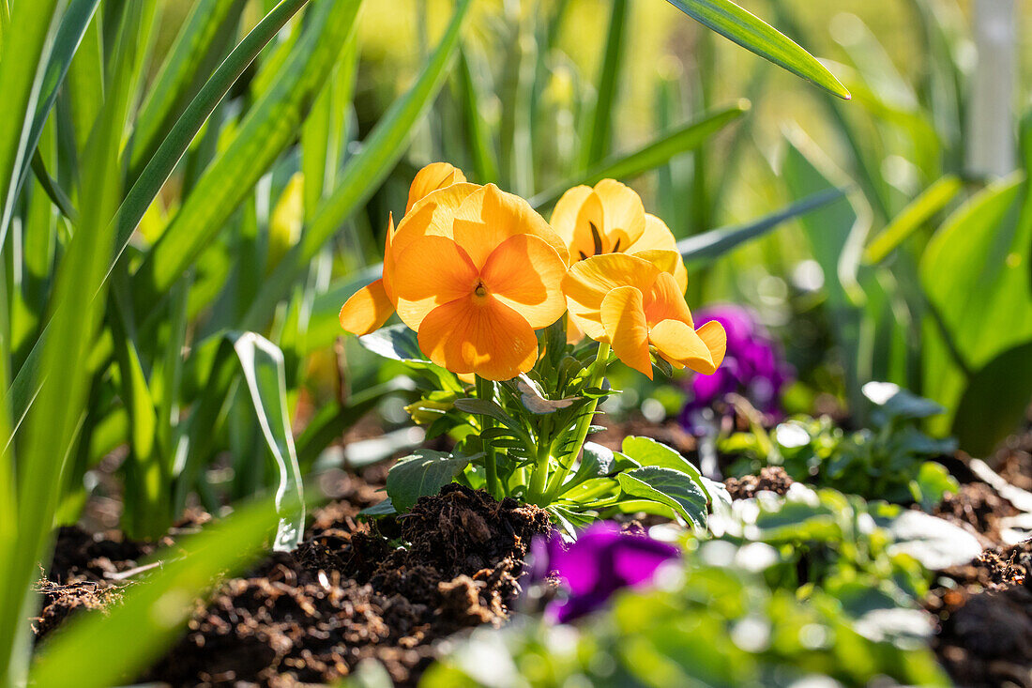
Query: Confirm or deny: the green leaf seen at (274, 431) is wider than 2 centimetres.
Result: nope
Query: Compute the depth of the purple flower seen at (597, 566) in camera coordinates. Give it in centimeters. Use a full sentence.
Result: The purple flower seen at (597, 566) appears at a camera distance of 27.3 centimetres.
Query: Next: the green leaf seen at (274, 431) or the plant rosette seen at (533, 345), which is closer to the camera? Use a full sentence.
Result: For the green leaf seen at (274, 431) versus the plant rosette seen at (533, 345), closer to the camera is the plant rosette.
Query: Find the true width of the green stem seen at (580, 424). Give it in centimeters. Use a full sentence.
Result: A gripper closing on the green stem seen at (580, 424) needs an opening of about 0.3 centimetres.
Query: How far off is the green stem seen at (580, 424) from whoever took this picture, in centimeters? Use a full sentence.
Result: Relative to the camera, the green stem seen at (580, 424) sits at a depth of 33.9 centimetres.
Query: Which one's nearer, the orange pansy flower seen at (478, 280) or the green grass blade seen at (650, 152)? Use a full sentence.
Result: When the orange pansy flower seen at (478, 280) and the green grass blade seen at (650, 152) are compared by distance to the camera, the closer is the orange pansy flower.
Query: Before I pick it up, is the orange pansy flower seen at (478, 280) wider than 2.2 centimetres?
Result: yep
